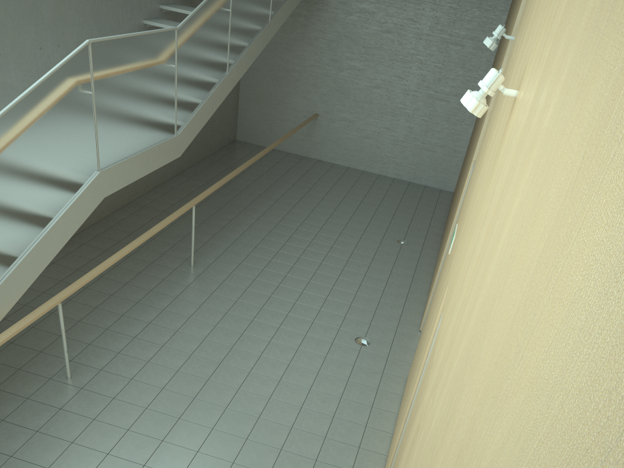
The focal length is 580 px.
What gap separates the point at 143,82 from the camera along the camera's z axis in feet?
19.8

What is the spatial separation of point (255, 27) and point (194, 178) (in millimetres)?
2978

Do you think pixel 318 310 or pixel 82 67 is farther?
pixel 318 310

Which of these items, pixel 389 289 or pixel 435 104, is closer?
pixel 389 289

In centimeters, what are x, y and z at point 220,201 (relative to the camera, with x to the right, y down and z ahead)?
(-149, -49, 993)

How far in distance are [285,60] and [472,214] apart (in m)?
9.84

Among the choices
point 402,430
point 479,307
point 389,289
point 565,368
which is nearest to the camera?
point 565,368

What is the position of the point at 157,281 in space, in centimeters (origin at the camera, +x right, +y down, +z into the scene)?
(-188, 57, 720)

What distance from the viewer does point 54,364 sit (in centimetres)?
541

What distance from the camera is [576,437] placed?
1.59 feet

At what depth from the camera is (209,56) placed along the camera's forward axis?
7.39 m

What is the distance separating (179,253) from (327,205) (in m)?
3.35

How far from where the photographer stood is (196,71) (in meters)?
7.12

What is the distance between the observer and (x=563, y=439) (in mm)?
517

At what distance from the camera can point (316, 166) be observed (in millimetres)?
12473

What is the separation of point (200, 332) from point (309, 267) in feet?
7.64

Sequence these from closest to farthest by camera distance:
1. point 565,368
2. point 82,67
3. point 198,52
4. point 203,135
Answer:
point 565,368 → point 82,67 → point 198,52 → point 203,135

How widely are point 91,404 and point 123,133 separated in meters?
2.53

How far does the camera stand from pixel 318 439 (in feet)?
16.3

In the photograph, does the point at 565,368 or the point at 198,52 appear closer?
the point at 565,368

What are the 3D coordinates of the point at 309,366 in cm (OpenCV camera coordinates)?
(-2, 137, 602)

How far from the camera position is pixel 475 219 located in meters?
2.85

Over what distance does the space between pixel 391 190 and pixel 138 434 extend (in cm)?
816
